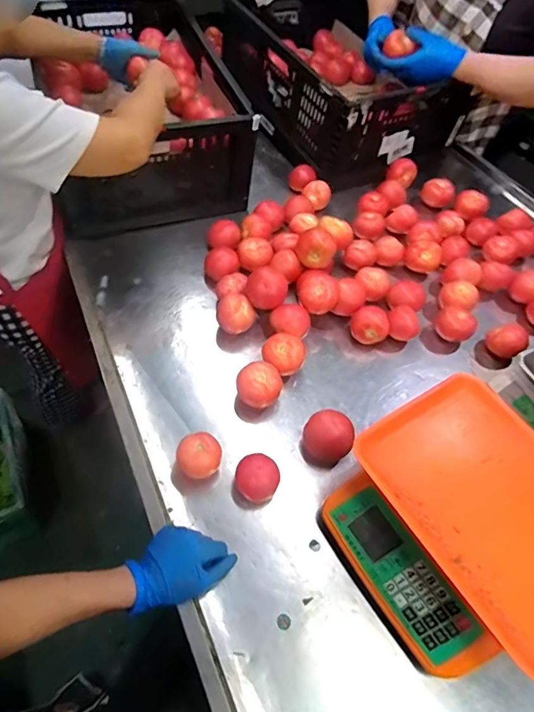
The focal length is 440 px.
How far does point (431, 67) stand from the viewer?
0.974 m

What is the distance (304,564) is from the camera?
59.3 centimetres

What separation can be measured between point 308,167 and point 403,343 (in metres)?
0.487

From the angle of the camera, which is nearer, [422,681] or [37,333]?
[422,681]

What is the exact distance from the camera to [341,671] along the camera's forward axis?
1.766 ft

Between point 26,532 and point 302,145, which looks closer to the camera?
point 302,145

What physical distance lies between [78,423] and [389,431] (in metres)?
1.123

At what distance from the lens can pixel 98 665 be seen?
3.671 feet

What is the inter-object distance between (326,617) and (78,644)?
952mm

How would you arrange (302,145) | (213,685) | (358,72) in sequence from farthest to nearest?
(358,72)
(302,145)
(213,685)

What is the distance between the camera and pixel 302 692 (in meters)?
0.522

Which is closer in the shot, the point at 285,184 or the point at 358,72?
the point at 285,184

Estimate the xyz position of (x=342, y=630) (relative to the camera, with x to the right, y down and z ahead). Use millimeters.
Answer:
(89, 335, 560)

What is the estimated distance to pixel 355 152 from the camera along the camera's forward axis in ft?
3.380

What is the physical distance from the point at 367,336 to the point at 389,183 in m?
0.423

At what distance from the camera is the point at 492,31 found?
39.04 inches

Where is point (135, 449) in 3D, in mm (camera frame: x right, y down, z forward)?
(-195, 136, 635)

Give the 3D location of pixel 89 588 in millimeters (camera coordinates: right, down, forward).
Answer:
(-189, 243, 457)

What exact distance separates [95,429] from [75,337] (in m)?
0.502

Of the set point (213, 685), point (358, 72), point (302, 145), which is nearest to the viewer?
point (213, 685)

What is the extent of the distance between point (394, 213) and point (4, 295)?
32.74 inches

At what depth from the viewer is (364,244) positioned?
0.906 m

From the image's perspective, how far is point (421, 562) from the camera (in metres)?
0.548
